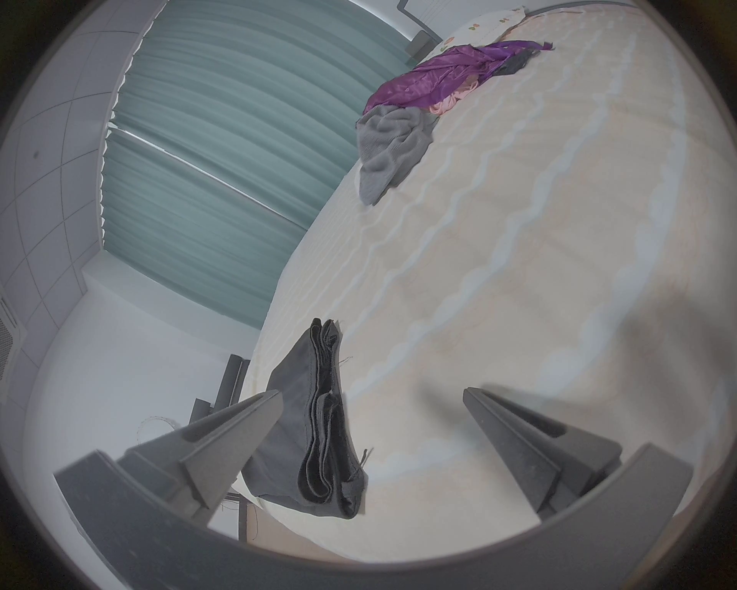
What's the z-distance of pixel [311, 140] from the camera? 46.8 inches
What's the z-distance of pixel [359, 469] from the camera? 4.9 inches
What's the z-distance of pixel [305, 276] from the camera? 24.0 inches
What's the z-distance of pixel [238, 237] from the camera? 63.3 inches
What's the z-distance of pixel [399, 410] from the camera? 5.1 inches
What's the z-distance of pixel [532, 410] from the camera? 2.6 inches
